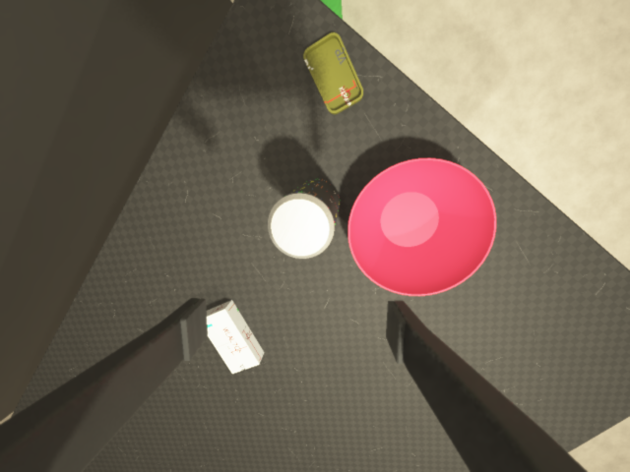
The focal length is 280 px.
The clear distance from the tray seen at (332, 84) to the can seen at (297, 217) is 7 cm.
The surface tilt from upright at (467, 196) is 35 deg.
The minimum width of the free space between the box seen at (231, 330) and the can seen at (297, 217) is 16 cm.
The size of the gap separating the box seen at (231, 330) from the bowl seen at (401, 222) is 19 cm.
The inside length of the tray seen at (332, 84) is 7 cm.
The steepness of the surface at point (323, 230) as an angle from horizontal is 2 deg.
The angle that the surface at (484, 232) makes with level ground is 66 deg.
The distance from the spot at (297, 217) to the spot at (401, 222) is 16 cm.
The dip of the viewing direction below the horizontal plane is 72 deg.
